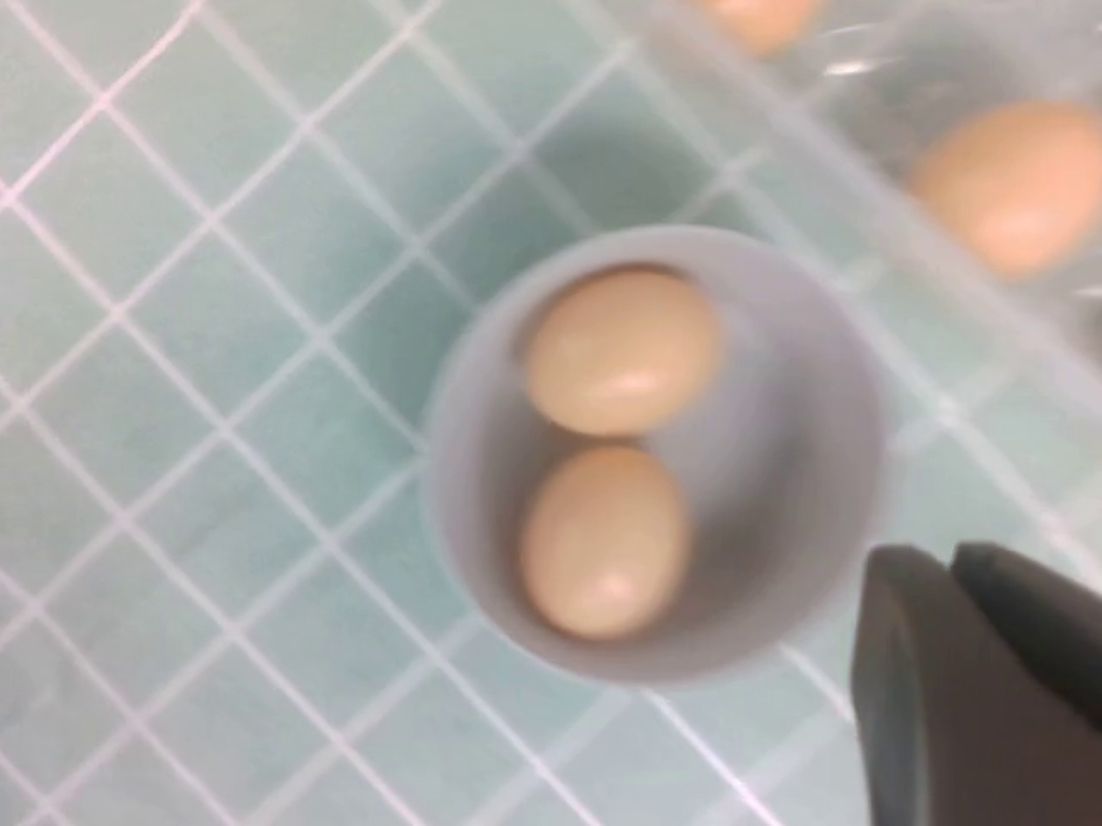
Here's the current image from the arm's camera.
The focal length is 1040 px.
Prompt: For the egg at pixel (1011, 181) to come late in a sideways sweep across the picture, which side should the sweep start on, left or right?
Response: left

Prompt: To push the egg at pixel (1011, 181) off the nearer of the photo's left and right edges, which side of it do I poke, right or left?
Response: left

